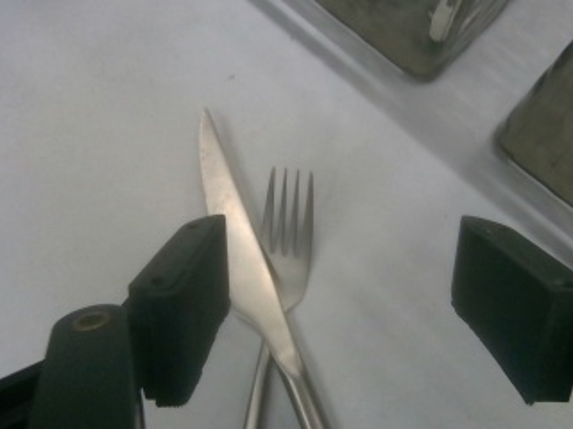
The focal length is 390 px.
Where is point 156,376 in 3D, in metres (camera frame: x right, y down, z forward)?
(-0.023, 0.029, 0.070)

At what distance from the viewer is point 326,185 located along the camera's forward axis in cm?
18.5

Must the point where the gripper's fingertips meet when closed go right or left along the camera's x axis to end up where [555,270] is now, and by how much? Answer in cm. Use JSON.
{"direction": "right", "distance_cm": 3.6}

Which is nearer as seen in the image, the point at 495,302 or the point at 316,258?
the point at 495,302

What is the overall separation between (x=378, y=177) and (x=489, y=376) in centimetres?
9.8

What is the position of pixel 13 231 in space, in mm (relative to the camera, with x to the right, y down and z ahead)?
(-134, 8, 198)

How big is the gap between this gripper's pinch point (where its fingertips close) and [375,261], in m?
0.07

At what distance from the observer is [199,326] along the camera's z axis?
0.08m

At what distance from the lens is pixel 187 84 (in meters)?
0.21

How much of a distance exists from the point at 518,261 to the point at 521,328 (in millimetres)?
13

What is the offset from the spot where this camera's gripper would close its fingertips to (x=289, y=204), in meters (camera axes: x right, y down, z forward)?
(-0.013, -0.011, 0.073)

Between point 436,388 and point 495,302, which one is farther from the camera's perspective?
point 436,388

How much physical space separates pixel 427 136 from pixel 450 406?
0.12 meters

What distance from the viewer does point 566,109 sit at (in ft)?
0.43

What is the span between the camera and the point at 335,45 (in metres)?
0.20

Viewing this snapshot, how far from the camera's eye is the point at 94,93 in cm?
21.1

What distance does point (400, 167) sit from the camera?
18.3cm

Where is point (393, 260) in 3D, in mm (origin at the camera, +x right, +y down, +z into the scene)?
(48, 21, 174)

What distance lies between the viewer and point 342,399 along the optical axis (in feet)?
0.54

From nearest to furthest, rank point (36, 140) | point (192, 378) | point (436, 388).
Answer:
1. point (192, 378)
2. point (436, 388)
3. point (36, 140)

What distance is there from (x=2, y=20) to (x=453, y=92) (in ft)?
0.83

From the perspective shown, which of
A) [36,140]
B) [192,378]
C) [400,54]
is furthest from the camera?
[36,140]

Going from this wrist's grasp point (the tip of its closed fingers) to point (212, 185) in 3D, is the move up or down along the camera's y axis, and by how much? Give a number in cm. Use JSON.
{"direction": "up", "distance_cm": 2.1}

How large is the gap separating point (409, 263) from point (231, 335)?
85mm

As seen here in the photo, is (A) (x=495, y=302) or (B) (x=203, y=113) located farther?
(B) (x=203, y=113)

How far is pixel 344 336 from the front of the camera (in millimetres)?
169

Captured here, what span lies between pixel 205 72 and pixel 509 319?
184 millimetres
